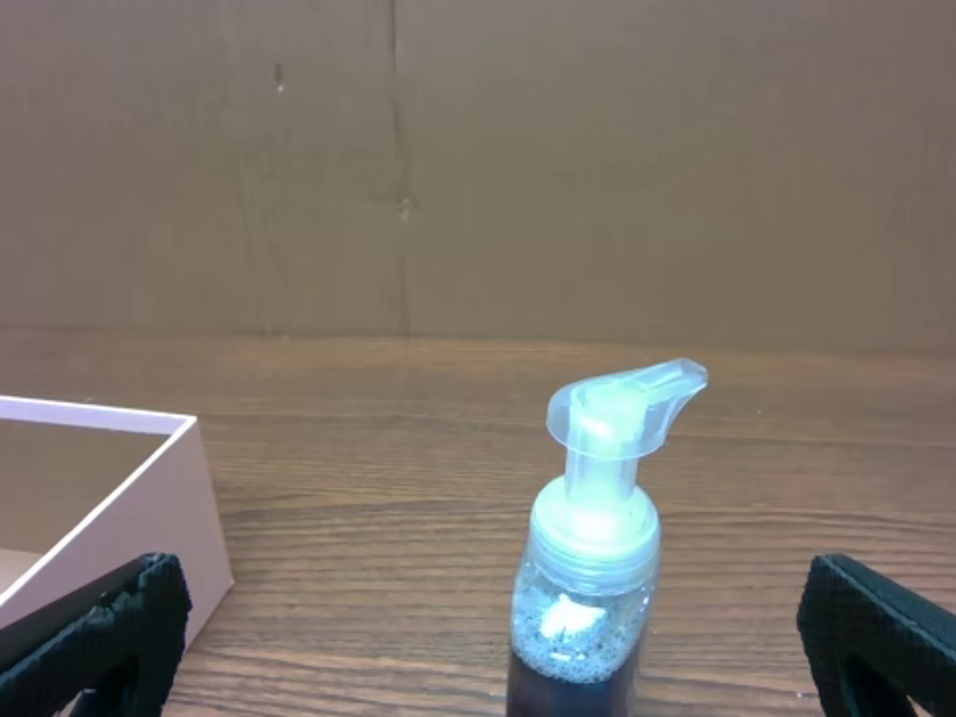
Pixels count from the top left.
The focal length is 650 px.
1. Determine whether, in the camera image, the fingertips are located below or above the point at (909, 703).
In the camera image, the fingertips are above the point at (909, 703).
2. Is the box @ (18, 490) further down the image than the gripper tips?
No.
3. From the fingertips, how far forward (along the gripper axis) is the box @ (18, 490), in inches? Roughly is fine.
8 inches along the approach axis.
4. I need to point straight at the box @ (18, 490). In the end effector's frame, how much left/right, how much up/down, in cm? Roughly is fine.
Move 25 centimeters left and 14 centimeters down.
